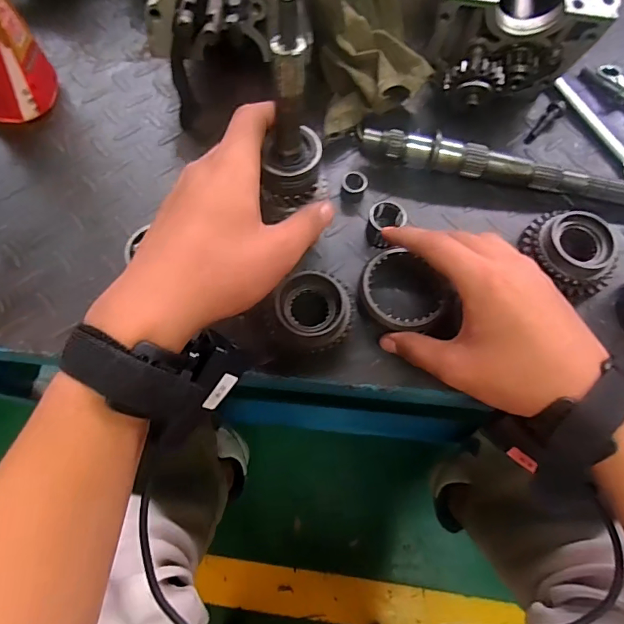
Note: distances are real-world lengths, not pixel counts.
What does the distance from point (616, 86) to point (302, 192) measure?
34.5 cm

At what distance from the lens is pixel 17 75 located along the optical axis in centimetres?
35.9

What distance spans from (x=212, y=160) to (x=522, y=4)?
341 mm

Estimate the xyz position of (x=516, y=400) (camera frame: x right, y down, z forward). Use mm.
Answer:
(120, 52, 262)

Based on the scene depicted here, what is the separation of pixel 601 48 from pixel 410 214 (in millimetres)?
296

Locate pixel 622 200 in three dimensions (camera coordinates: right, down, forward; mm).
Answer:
(270, -97, 386)

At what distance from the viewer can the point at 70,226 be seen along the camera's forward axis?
38.3 centimetres

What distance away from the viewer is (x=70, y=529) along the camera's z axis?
20.2cm

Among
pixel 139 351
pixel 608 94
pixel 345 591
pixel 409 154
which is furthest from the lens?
pixel 345 591

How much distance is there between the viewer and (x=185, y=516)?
0.44 metres

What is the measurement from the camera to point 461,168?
1.250 ft

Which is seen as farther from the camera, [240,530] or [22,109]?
[240,530]

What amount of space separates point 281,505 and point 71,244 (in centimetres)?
71.2

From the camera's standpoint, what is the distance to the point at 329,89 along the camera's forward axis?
424 mm

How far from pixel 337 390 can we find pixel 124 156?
28.3 cm

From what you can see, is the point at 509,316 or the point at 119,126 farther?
the point at 119,126

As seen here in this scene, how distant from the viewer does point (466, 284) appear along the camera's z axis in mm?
273

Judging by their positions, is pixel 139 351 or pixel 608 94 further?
pixel 608 94

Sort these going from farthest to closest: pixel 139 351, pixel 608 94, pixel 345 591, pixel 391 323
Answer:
pixel 345 591 > pixel 608 94 > pixel 391 323 > pixel 139 351

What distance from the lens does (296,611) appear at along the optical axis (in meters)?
0.85

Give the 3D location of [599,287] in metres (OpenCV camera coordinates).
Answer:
(0.232, -0.019, 0.359)

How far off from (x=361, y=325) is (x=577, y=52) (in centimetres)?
28.9

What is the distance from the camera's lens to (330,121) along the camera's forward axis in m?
0.40
